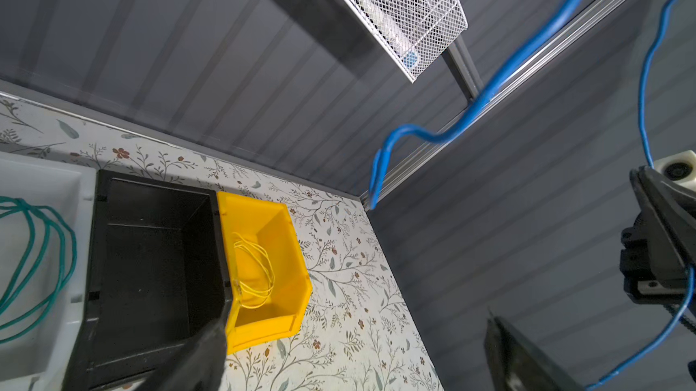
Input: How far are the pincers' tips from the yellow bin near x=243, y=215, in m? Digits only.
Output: 0.368
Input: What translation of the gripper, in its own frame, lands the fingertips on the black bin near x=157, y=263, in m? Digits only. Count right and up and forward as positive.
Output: -0.240, -0.149, 0.197
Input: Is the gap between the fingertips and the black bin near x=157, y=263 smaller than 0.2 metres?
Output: No.
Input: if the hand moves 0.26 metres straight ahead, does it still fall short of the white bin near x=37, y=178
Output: No.
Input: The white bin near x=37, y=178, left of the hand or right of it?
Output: left
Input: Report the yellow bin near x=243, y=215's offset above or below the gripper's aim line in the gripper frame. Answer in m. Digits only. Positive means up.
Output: -0.149
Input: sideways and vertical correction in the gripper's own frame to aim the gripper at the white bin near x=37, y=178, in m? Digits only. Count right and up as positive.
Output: -0.281, -0.021
